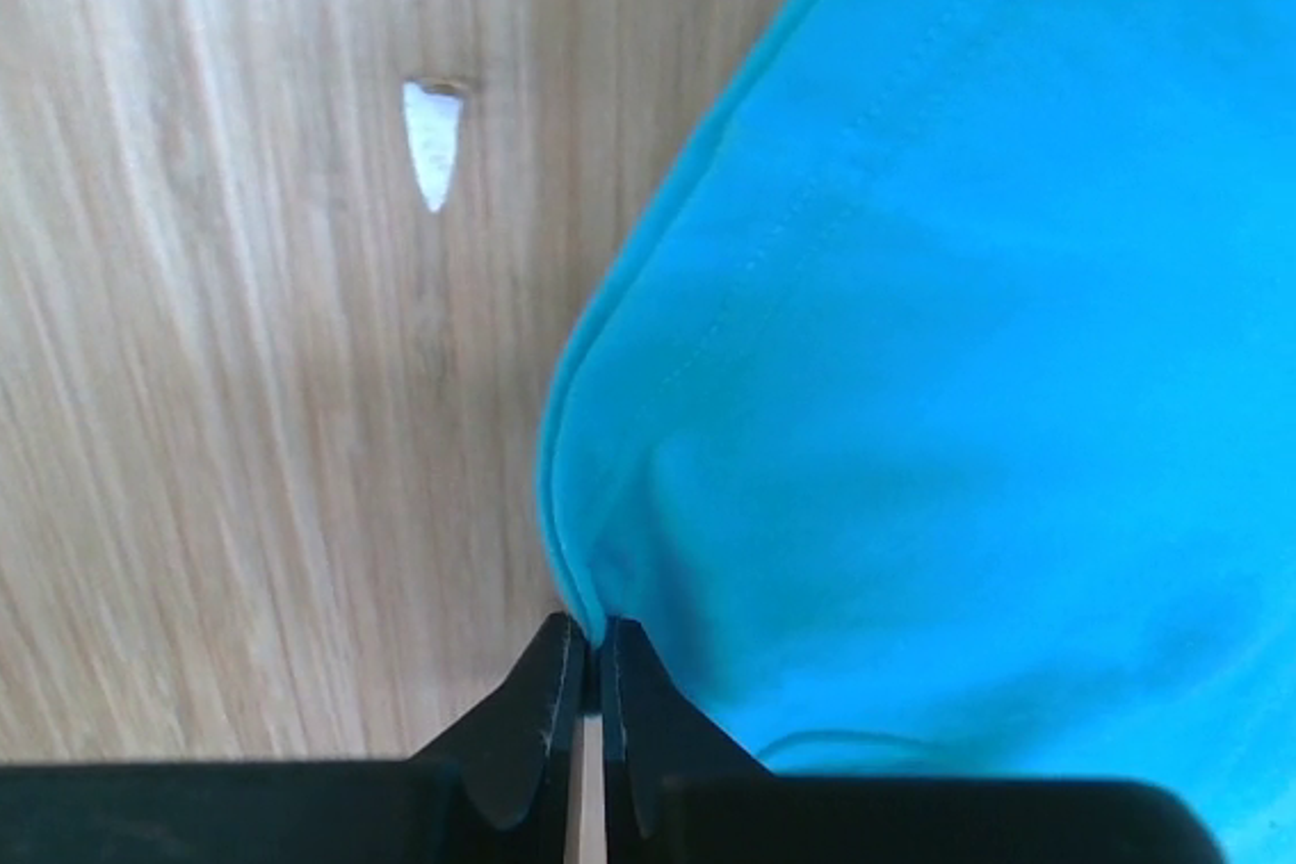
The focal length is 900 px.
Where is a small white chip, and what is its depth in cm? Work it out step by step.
Position in the image: (430, 144)
Edge pixels: (424, 201), (436, 80)
Apparent span = √((436 - 424)² + (201 - 80)²) = 122 px
Real span ≈ 1.4 cm
Depth = focal length · real span / apparent span = 900 · 1.4 / 122 = 10.3 cm
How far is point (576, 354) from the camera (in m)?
0.129
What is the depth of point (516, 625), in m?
0.154
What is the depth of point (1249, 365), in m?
0.135
